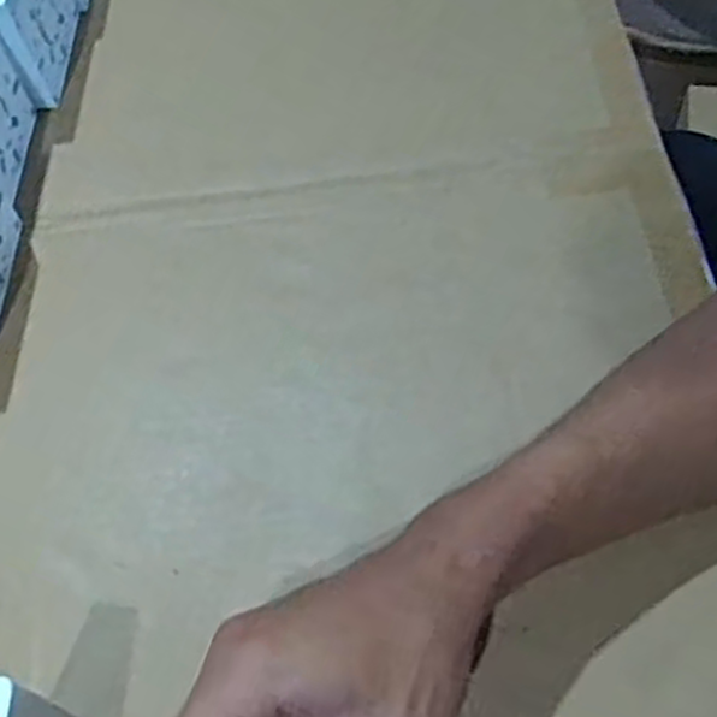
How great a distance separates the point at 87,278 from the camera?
0.51 metres

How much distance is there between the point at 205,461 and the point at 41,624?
9.8cm

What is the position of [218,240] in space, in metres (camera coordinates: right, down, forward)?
(-0.077, -0.065, 0.523)

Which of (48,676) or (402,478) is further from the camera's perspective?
(402,478)

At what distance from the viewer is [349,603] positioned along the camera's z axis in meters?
0.34

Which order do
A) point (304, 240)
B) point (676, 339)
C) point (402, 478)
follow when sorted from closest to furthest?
point (676, 339) < point (402, 478) < point (304, 240)

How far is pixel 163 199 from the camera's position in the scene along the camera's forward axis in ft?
1.78

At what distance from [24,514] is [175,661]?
0.10 metres

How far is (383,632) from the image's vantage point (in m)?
0.33

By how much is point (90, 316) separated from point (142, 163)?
0.358 feet

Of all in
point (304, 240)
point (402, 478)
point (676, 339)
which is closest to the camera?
point (676, 339)

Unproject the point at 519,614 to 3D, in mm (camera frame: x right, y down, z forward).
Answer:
(67, 106, 422)

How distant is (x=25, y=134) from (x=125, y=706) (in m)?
0.33

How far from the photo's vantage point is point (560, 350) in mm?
479

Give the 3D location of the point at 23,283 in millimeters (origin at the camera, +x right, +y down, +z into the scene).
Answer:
(-183, -41, 518)

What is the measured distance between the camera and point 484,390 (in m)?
0.47

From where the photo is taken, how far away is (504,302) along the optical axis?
49.1cm

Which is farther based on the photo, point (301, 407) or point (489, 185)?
point (489, 185)

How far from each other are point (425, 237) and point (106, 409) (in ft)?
0.61

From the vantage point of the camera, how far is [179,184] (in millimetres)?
547

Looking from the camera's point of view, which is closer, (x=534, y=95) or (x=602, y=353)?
(x=602, y=353)

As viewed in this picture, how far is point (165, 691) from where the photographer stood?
0.42 meters

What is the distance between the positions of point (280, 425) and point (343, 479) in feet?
0.13
